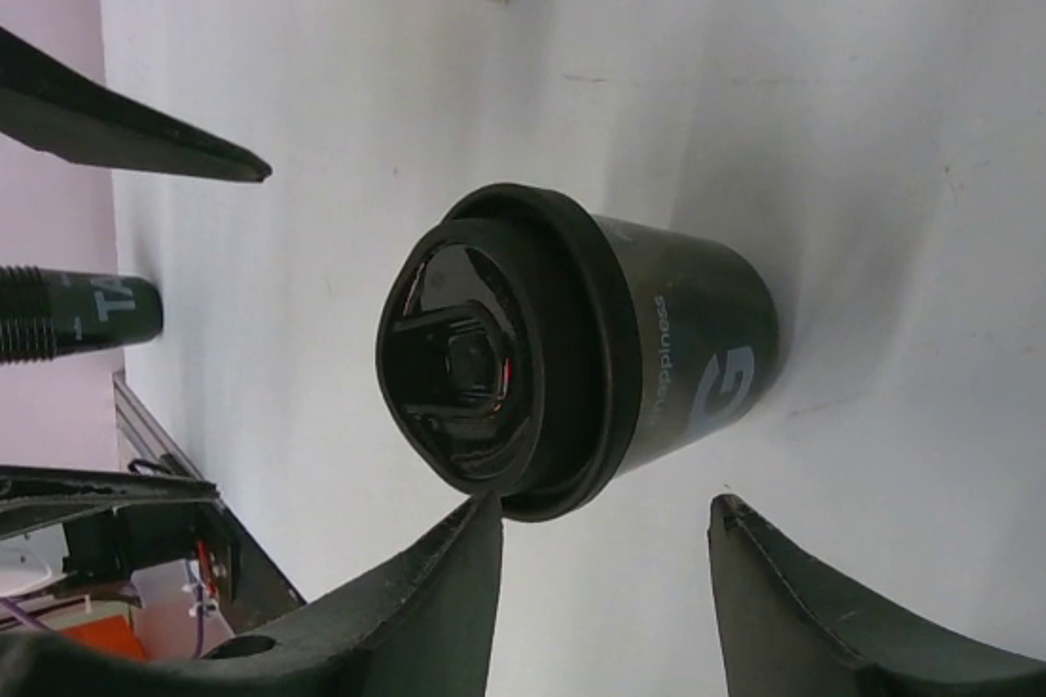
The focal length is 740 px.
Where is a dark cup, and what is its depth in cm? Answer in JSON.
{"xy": [561, 343], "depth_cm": 17.5}
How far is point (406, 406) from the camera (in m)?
0.210
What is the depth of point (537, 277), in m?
0.176
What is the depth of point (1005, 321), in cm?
19.9
